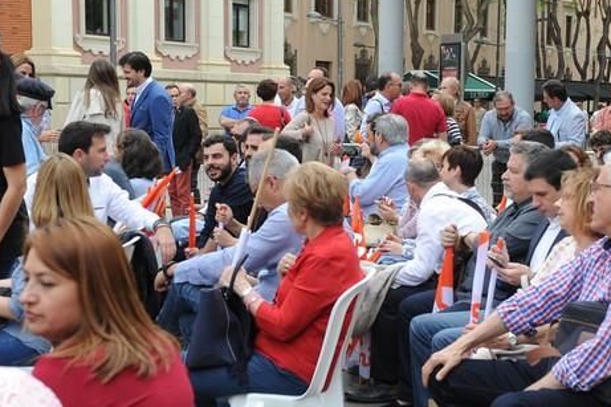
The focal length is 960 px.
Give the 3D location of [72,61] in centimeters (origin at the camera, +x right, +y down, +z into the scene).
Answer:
(-628, -384, 2676)

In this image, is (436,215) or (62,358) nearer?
(62,358)

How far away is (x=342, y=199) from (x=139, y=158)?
9.10ft

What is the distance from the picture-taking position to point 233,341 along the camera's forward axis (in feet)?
12.8

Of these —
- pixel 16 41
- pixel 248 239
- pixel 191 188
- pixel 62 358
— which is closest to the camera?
pixel 62 358

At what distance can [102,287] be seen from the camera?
8.17ft

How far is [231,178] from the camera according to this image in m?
6.33

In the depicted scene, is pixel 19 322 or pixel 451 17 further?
pixel 451 17

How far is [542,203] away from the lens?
4663 mm

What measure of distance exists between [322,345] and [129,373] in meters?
1.58

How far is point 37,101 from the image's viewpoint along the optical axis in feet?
22.5

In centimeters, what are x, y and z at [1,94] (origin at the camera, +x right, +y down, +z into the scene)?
(-142, -51, 468)

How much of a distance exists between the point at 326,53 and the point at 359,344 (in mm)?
35293

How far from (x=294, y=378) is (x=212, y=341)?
1.24 feet

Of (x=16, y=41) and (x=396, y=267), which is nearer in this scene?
(x=396, y=267)

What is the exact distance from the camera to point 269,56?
32.8 metres

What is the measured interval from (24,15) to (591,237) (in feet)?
82.5

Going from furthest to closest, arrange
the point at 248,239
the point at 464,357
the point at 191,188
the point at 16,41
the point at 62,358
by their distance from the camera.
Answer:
the point at 16,41 → the point at 191,188 → the point at 248,239 → the point at 464,357 → the point at 62,358

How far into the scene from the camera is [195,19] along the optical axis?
30.4 metres

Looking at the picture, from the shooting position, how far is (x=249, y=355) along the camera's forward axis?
401 centimetres

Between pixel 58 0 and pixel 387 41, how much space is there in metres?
11.7

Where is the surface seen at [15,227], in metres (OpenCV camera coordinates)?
(-1.40, 0.12, 4.80)

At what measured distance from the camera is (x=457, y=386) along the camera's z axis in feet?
12.0
